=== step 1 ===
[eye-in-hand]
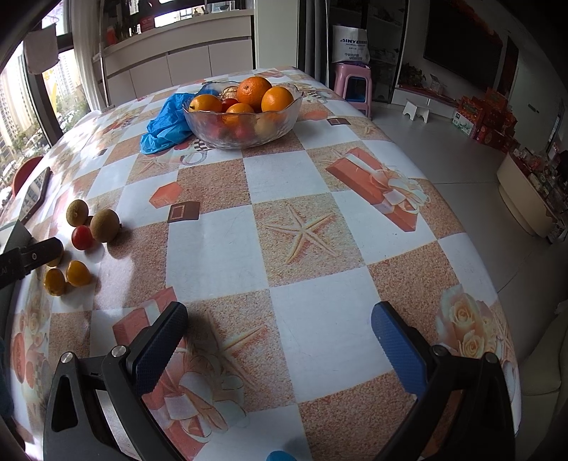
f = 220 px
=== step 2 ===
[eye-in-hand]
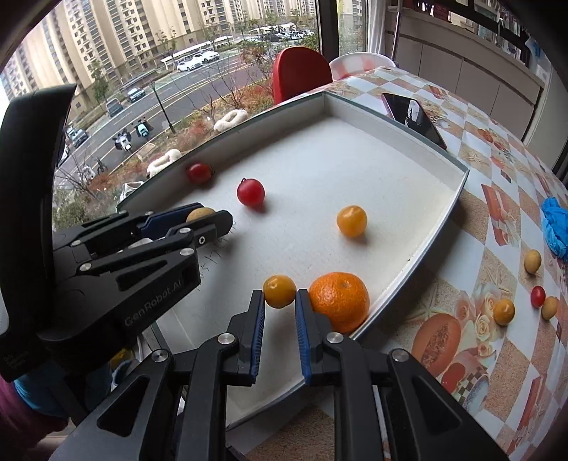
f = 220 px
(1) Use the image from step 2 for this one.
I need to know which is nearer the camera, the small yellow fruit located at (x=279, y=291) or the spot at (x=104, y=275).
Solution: the spot at (x=104, y=275)
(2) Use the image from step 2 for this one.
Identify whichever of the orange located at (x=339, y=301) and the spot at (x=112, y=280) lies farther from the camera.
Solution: the orange located at (x=339, y=301)
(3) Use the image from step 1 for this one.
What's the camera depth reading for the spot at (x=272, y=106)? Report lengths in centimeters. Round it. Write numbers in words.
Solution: eighteen centimetres
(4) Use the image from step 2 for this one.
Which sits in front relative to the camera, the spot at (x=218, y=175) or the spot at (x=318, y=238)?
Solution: the spot at (x=318, y=238)
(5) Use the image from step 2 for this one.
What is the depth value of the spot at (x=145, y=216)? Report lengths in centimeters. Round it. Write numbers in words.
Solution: fourteen centimetres
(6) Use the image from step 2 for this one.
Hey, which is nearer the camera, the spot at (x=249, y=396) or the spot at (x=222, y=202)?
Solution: the spot at (x=249, y=396)
